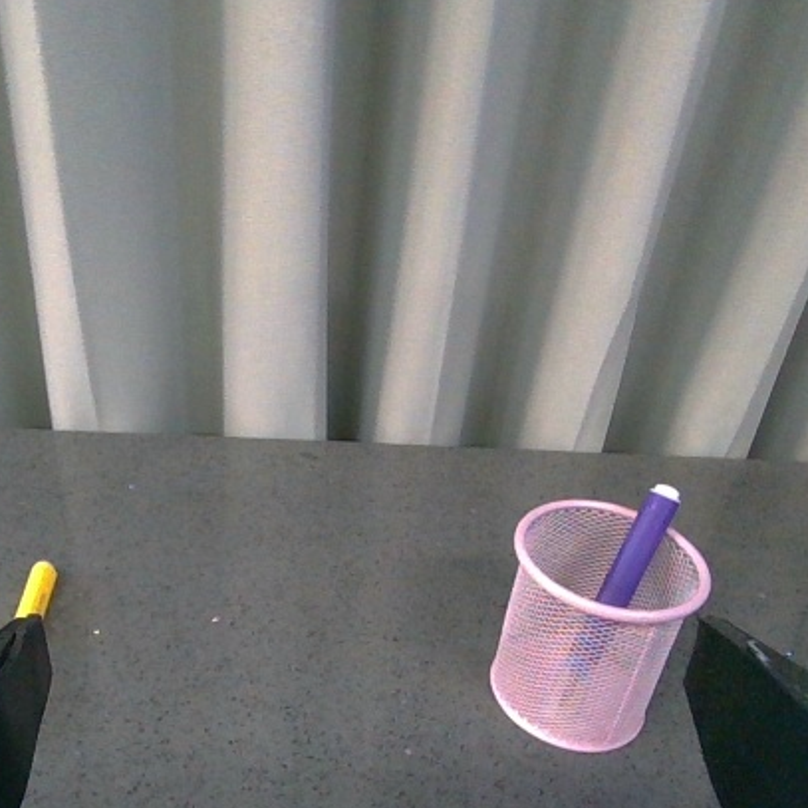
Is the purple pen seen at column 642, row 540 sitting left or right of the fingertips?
I'm going with right.

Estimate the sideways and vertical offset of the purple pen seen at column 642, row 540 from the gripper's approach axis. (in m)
You'd move 0.165 m right and 0.149 m down.

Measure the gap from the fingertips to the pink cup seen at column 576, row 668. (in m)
Approximately 0.303 m.

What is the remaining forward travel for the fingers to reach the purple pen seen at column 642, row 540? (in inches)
9.5 in.

